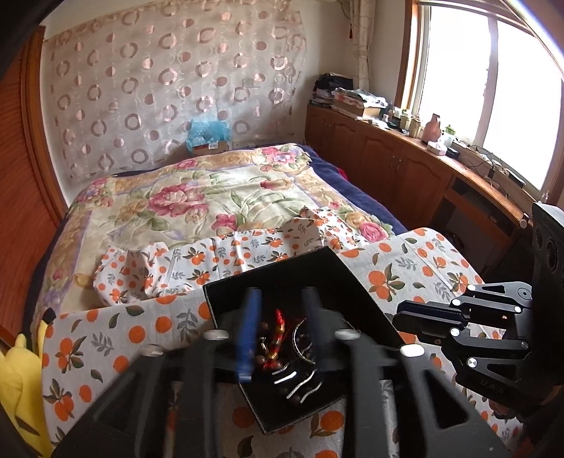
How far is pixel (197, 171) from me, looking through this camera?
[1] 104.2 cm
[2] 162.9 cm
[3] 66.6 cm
[1]

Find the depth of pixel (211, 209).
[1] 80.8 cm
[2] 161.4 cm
[1]

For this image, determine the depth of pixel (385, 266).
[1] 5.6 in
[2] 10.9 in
[2]

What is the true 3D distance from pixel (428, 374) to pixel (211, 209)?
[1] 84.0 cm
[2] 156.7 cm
[1]

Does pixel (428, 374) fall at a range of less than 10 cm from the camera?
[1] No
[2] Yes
[2]

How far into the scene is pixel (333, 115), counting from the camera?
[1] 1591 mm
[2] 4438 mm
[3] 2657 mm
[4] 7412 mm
[1]

